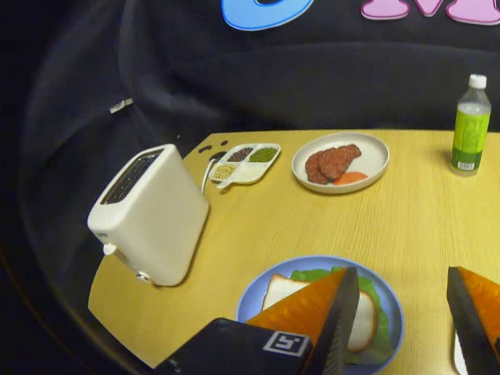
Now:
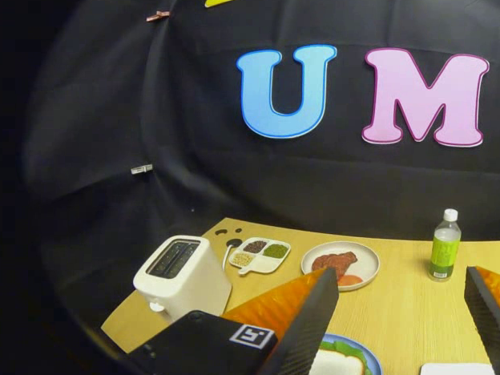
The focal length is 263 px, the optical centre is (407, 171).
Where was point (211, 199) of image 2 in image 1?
[196, 119]
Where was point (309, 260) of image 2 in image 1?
[302, 159]
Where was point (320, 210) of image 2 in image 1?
[316, 106]
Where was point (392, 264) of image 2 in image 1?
[404, 155]
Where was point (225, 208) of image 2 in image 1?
[211, 125]
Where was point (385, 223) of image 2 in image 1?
[393, 115]
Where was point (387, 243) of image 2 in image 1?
[397, 133]
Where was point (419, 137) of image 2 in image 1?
[429, 12]
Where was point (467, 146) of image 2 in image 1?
[485, 23]
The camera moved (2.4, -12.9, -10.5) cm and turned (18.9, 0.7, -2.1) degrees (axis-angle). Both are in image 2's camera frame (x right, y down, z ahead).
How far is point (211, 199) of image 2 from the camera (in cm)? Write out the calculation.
Same point in image 1: (196, 119)
Lens distortion: too large to triangulate
Depth by eye: about 79.7 cm
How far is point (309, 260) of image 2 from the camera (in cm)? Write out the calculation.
Same point in image 1: (302, 159)
Lens distortion: too large to triangulate
Depth by eye: about 62.8 cm
